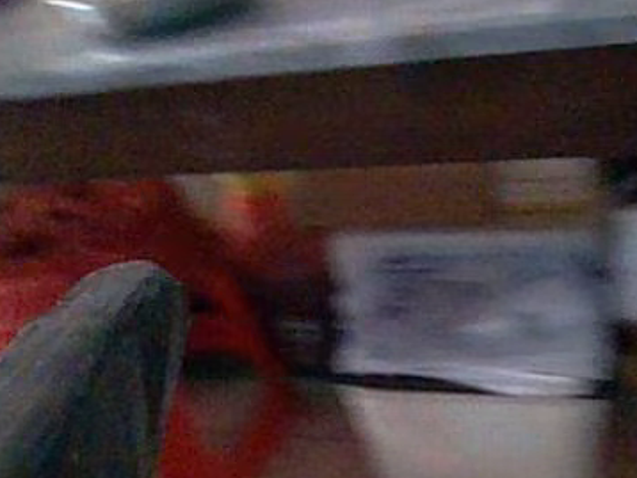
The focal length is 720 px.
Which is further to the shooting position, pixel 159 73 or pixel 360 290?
pixel 360 290

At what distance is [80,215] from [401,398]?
45.3 cm

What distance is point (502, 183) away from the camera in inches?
36.12

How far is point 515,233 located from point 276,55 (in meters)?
0.584

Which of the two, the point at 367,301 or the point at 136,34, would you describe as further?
the point at 367,301

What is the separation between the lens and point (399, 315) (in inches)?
35.92

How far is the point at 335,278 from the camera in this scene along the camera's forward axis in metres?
1.098

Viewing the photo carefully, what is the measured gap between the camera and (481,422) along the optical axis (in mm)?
848

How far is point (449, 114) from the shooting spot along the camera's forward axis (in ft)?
1.363

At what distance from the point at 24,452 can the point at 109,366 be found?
14 millimetres

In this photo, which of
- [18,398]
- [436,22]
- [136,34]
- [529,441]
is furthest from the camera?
[529,441]

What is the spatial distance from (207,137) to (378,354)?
46.6 cm

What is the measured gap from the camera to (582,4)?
0.368 meters

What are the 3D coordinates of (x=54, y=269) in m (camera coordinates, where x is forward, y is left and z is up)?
(0.825, 0.297, -0.035)

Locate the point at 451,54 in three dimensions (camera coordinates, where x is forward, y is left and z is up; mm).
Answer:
(392, -72, 100)

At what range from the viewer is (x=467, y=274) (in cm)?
95.2

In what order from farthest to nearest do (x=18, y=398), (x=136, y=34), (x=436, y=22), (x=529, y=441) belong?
(x=529, y=441) → (x=136, y=34) → (x=436, y=22) → (x=18, y=398)

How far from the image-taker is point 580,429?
31.95 inches

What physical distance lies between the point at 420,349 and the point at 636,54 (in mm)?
541

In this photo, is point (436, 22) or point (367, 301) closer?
point (436, 22)

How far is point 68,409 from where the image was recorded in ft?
0.221

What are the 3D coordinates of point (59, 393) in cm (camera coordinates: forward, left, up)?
(6.8, 2.4, -1.5)

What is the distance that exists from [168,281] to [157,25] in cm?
41.4
